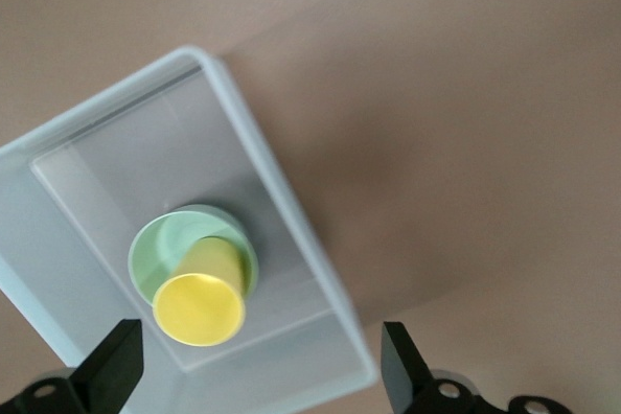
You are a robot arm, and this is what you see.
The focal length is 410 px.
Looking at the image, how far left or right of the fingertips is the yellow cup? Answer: left by 0.057 m
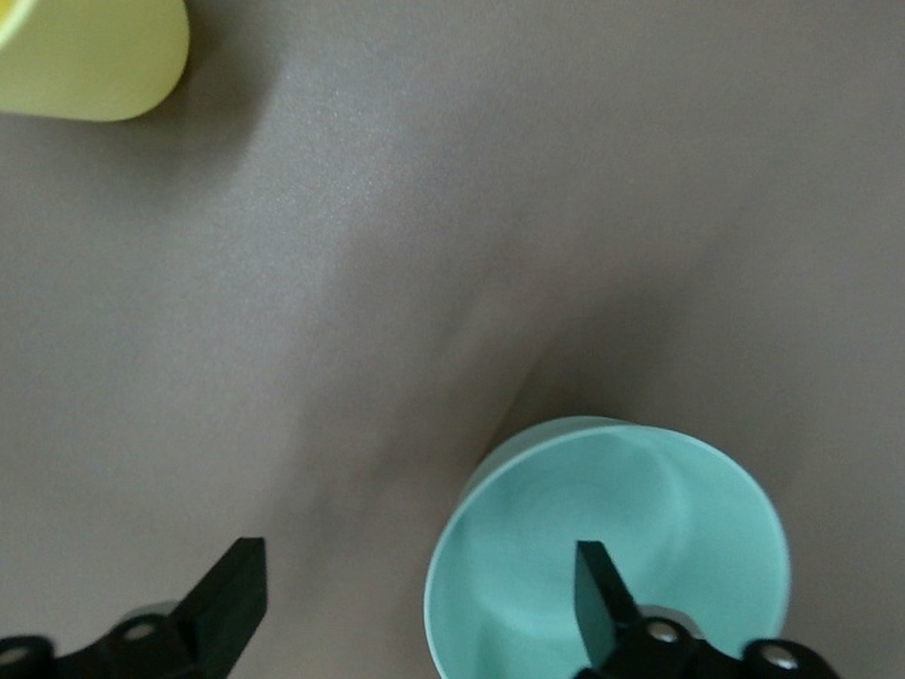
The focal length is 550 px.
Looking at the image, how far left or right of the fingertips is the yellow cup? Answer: left by 0.077 m
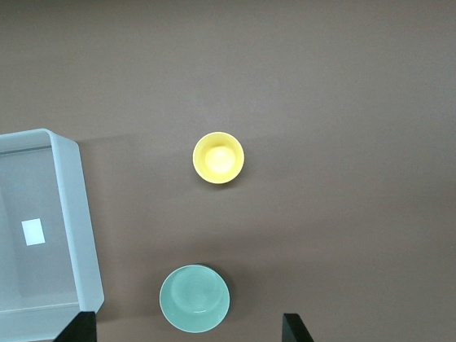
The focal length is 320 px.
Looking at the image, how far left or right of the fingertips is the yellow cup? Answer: right by 0.022 m
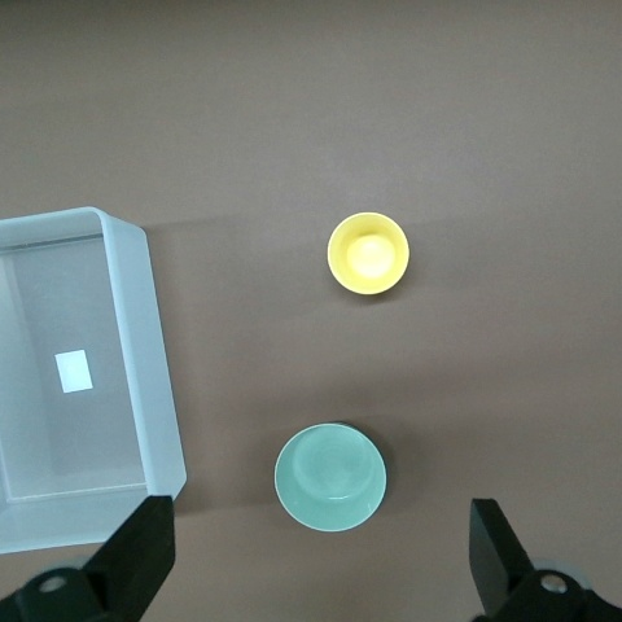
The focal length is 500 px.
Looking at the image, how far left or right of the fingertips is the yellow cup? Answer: right by 0.022 m
